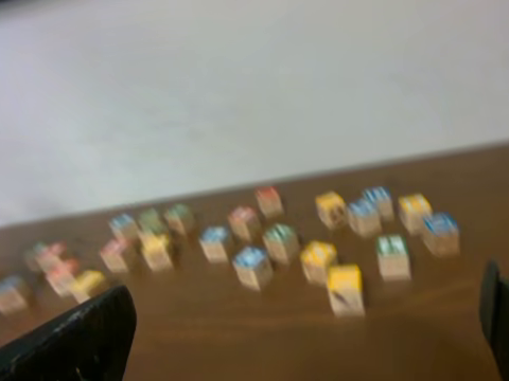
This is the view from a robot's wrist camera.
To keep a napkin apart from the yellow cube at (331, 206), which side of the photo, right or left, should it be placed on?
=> Left
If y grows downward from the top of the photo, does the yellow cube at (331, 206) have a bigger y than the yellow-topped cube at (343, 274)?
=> No
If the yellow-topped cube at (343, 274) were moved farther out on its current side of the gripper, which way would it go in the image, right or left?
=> Right
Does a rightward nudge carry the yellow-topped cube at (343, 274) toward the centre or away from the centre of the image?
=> Away from the centre
